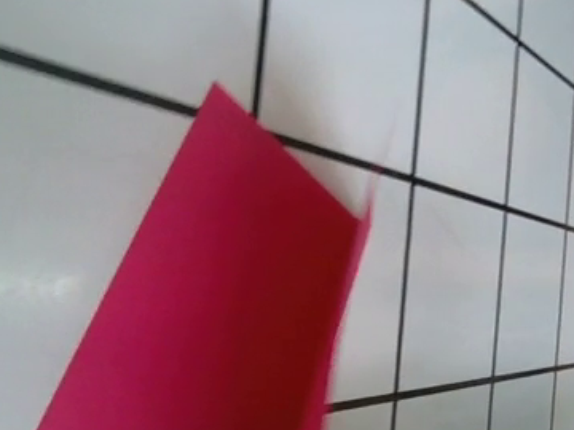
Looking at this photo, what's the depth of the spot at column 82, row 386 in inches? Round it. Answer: 7
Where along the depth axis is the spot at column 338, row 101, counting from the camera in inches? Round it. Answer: 10
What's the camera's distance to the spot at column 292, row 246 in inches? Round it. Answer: 9
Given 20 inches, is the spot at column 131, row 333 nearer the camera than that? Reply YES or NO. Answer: YES
